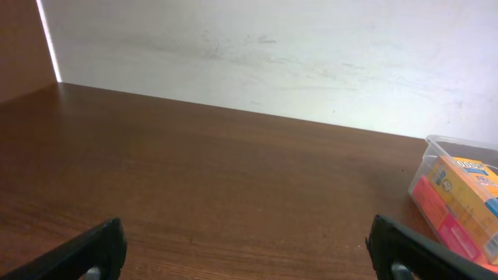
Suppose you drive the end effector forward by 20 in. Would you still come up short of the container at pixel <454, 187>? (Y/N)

N.

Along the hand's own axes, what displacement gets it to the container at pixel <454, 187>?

Go 10.4 in right, 4.9 in down and 7.7 in forward.

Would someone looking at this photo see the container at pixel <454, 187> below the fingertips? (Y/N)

N.

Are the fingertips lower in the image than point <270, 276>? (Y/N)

N.

